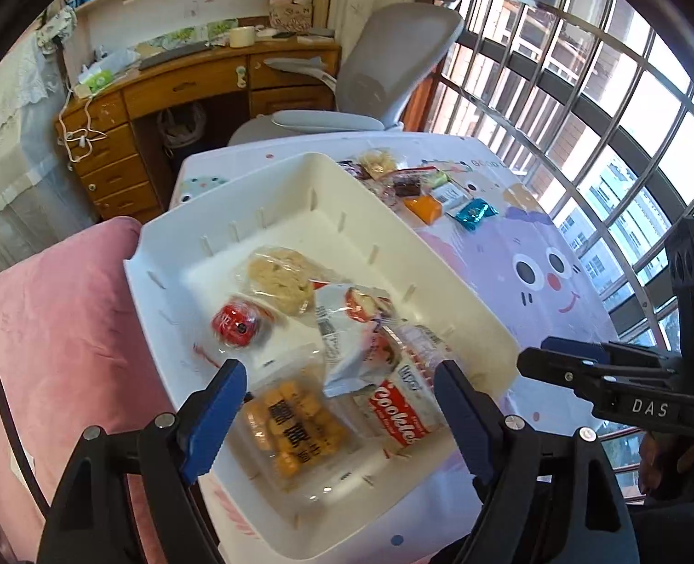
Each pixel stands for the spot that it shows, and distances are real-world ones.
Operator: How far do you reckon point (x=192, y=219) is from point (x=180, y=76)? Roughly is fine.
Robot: 906 mm
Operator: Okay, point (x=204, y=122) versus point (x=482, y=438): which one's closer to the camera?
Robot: Point (x=482, y=438)
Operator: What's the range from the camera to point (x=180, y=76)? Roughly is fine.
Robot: 688 mm
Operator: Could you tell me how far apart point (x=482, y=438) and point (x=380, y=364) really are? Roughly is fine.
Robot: 164 mm
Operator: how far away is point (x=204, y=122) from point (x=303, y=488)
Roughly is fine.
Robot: 1554 mm
